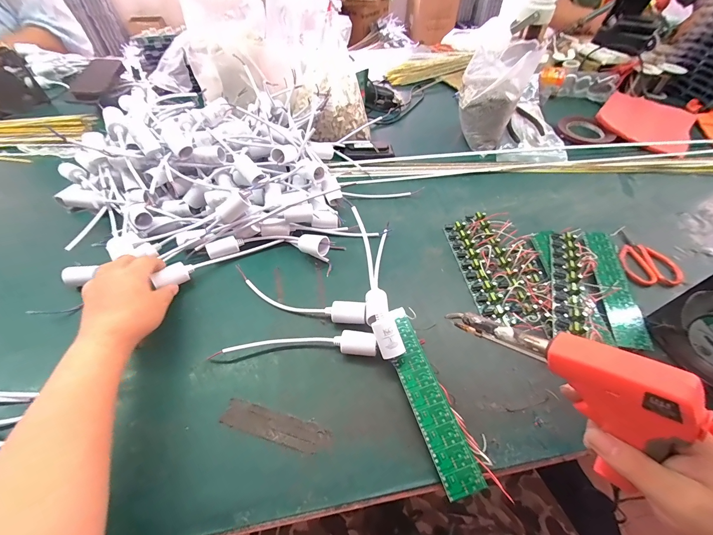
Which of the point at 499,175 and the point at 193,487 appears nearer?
the point at 193,487

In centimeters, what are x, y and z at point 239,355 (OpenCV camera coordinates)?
(-14.6, 10.9, 38.4)

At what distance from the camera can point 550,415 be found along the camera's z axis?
0.343 metres

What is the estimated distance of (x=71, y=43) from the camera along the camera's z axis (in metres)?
0.910

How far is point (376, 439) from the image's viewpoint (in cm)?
33.2

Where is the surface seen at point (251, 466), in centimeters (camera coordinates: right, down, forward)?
(-10.7, 20.4, 31.6)

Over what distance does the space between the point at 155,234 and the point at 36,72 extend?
0.754 m

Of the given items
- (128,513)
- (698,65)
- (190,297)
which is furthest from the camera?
(698,65)

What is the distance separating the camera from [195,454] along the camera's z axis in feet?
1.051

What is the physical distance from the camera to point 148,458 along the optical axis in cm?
31.2

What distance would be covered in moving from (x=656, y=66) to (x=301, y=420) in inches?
45.63

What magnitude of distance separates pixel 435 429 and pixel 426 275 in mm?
213

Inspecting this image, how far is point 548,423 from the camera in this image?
0.338 m

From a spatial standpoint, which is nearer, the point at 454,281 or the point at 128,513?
the point at 128,513

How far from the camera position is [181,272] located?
432 mm

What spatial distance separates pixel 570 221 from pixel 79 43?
1395mm

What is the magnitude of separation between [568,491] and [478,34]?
1.266 m

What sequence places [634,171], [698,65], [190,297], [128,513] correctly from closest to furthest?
[128,513], [190,297], [634,171], [698,65]

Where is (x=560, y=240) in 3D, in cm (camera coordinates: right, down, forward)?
(30.8, -4.1, 46.5)

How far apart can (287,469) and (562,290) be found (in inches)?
15.76

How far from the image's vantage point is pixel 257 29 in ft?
2.174

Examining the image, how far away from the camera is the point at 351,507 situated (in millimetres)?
297
